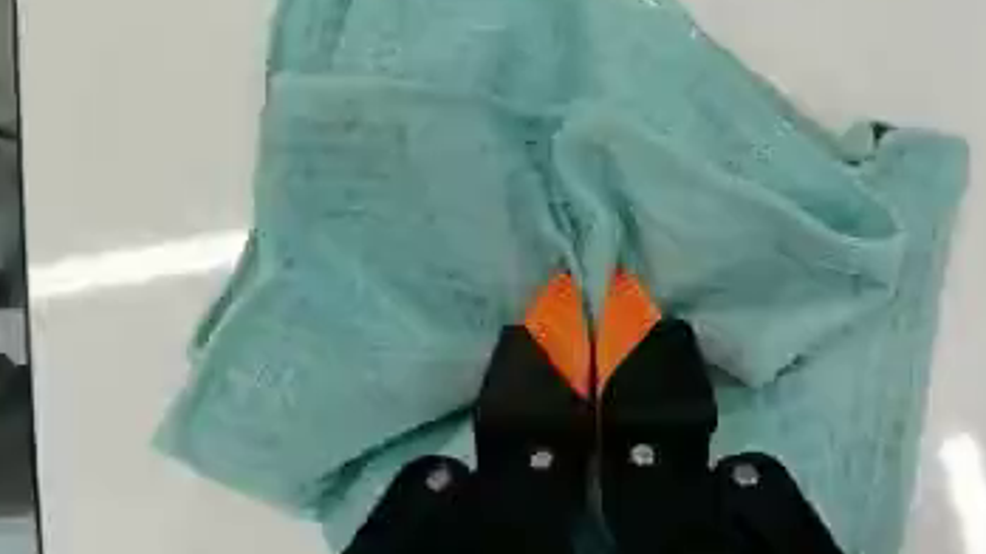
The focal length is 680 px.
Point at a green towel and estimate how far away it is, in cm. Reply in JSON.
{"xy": [498, 111], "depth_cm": 18.3}
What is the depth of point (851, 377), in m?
0.186
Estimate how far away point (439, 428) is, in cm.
17.7
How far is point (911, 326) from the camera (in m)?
0.193
